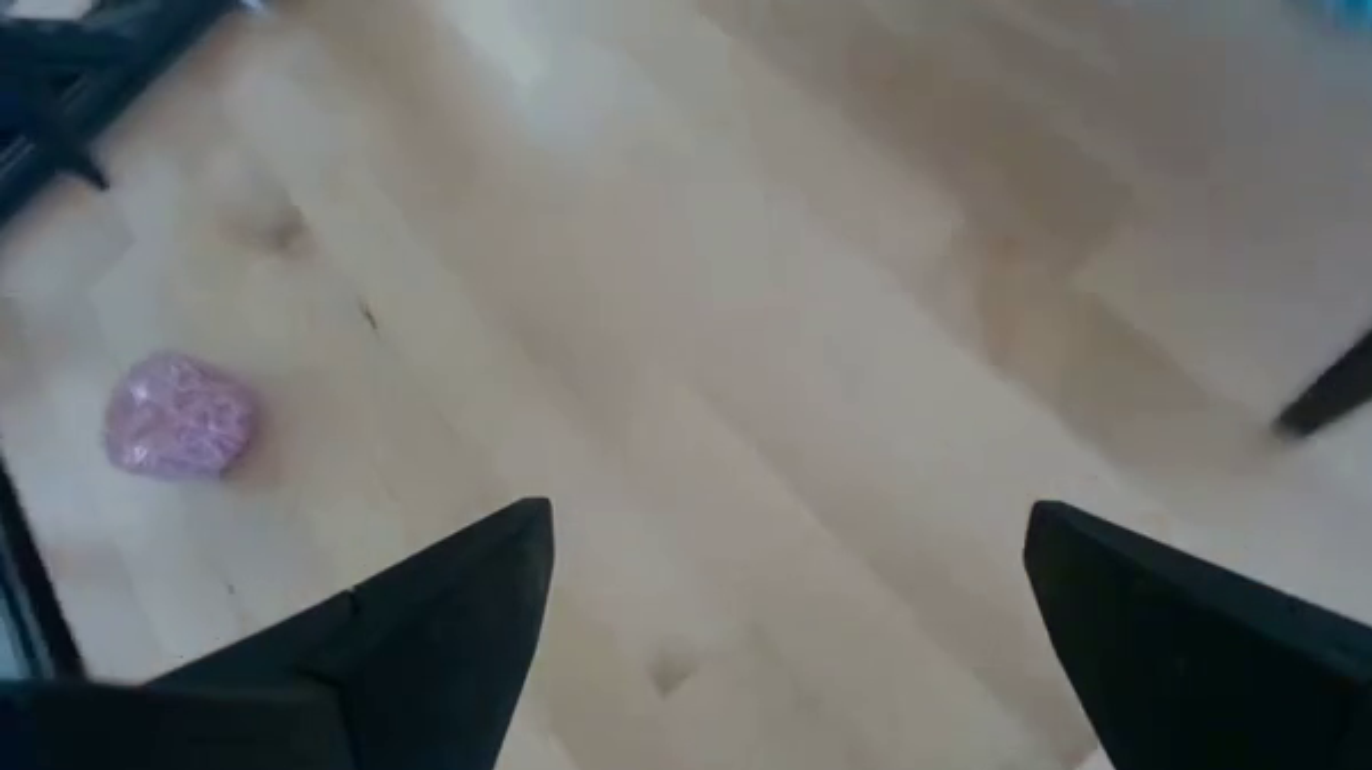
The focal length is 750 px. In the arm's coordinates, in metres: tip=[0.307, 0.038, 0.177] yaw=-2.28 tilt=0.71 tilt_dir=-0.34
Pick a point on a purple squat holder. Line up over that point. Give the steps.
Purple squat holder: at (179, 410)
Going straight down, the gripper lands at: (906, 598)
Offset right in the picture ≈ -0.336 m
Offset up in the picture ≈ 0.090 m
Picture right, in the arm's axes = (cos(yaw), sin(yaw)) = (cos(-2.28), sin(-2.28)) = (-0.651, -0.759)
Picture up, in the arm's axes = (-sin(yaw), cos(yaw)) = (0.759, -0.651)
Move = offset right * picture right + offset up * picture up = -0.336 * (-0.651, -0.759) + 0.090 * (0.759, -0.651) = (0.287, 0.196) m
New position = tip + move = (0.307, 0.038) + (0.287, 0.196) = (0.594, 0.234) m
Distance to move = sqrt(0.287^2 + 0.196^2) = 0.348 m
Lined up already (within 0.02 m)? 0.348 >= 0.02, so no
